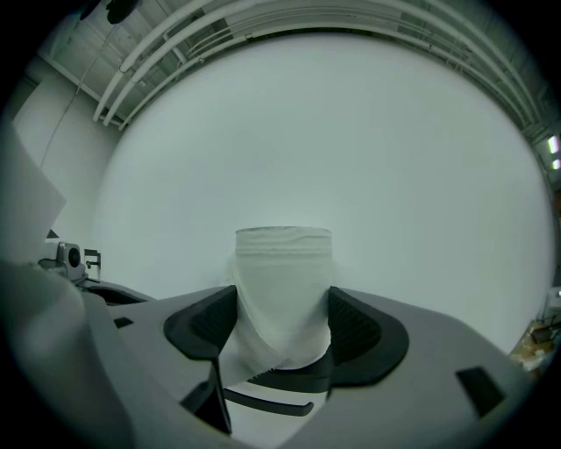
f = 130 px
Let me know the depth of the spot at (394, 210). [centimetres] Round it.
15

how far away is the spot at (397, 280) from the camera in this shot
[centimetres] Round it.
14

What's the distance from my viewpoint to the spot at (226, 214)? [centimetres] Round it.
19

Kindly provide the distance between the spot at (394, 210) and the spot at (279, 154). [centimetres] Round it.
19

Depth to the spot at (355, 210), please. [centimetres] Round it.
16

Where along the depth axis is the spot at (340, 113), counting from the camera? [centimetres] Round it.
18

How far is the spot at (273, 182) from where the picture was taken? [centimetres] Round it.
19

